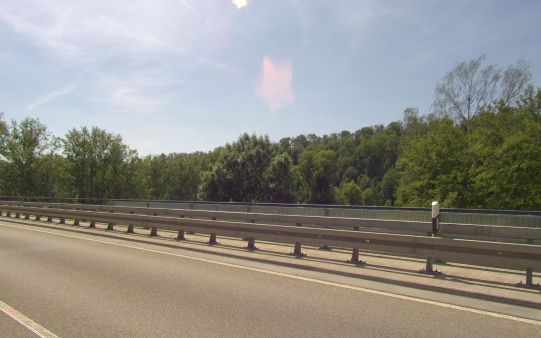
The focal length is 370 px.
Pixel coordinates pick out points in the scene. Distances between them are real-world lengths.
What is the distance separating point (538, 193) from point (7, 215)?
2775 centimetres

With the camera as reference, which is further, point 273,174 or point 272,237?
point 273,174

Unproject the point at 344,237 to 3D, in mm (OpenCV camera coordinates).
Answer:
(1364, 1243, 6918)

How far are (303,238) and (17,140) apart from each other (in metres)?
87.4

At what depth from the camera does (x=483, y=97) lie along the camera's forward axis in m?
35.0

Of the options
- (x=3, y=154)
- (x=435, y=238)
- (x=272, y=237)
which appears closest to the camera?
(x=435, y=238)

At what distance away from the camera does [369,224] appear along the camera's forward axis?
682cm

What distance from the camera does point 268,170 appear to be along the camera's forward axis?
3443cm

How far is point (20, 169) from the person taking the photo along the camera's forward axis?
76225 millimetres

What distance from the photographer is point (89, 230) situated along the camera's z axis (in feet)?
41.6

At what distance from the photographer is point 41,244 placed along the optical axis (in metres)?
9.90

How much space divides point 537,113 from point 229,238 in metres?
20.9

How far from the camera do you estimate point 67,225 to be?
585 inches

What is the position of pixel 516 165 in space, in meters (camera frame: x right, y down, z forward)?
(12.56, -0.18, 19.68)

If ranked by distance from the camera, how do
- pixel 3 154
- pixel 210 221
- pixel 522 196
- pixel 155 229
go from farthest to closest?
pixel 3 154 → pixel 522 196 → pixel 155 229 → pixel 210 221

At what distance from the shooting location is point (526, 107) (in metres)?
22.4

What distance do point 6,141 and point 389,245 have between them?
79.2 meters

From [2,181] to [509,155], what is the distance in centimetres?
7902

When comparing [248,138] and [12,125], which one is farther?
[12,125]

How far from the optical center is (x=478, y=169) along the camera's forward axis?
24451 mm

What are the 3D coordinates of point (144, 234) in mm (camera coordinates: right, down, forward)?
(-3909, 1993, 11335)

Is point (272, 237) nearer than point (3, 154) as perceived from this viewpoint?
Yes

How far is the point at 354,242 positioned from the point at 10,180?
261 feet
